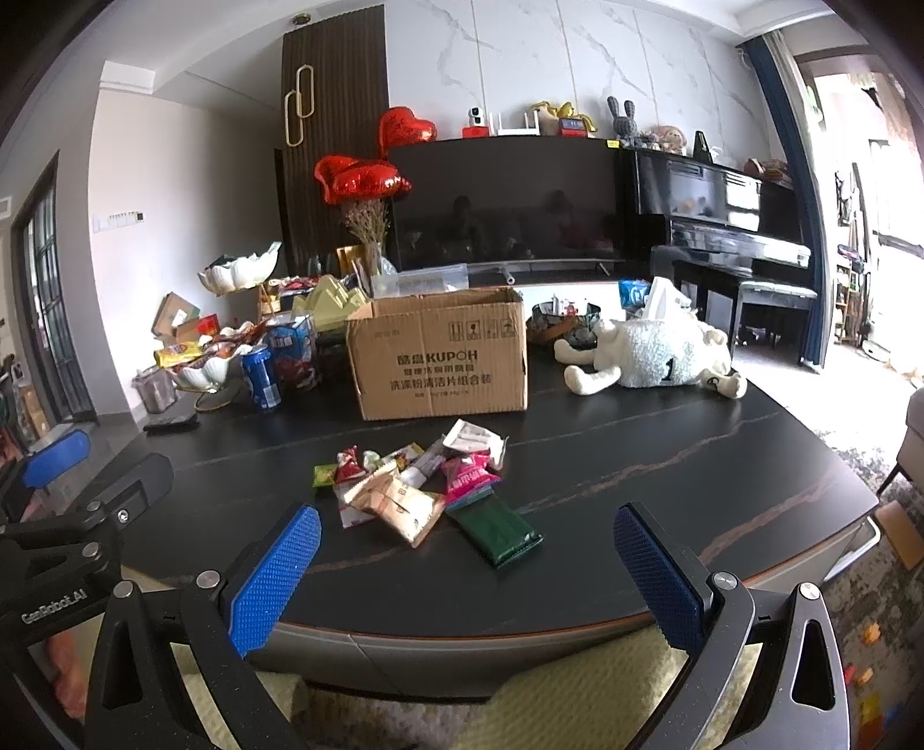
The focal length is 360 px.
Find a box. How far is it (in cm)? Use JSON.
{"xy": [442, 361], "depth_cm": 45.0}
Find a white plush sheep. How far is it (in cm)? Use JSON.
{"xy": [652, 358], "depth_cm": 49.3}
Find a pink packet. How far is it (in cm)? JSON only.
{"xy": [468, 473], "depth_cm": 33.9}
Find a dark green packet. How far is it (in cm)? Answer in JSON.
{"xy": [499, 528], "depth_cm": 29.7}
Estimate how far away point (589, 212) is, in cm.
165.4
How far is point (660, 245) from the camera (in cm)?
135.6
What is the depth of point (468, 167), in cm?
155.1
